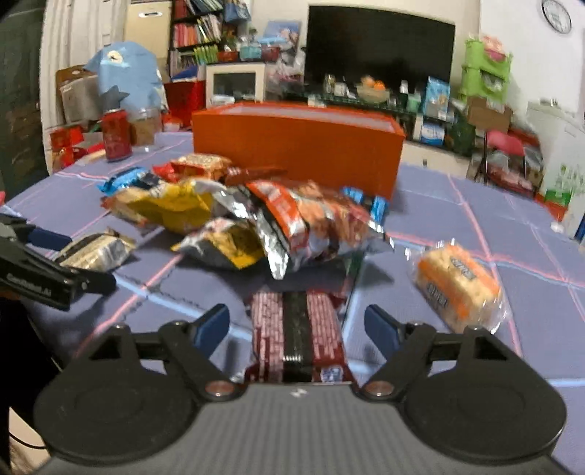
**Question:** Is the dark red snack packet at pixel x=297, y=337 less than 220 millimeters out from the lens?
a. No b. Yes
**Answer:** b

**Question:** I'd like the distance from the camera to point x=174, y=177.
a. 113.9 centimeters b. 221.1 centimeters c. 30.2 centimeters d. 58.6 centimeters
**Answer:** c

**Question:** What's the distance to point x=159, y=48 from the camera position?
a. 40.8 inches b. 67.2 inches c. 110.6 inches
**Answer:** b

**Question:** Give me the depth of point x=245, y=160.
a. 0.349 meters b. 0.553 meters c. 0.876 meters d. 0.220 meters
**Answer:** a

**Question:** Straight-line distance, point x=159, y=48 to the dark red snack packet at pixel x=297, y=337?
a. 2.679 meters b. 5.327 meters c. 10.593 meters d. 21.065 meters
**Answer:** a

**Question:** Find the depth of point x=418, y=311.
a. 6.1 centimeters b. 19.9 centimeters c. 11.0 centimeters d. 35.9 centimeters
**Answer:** b

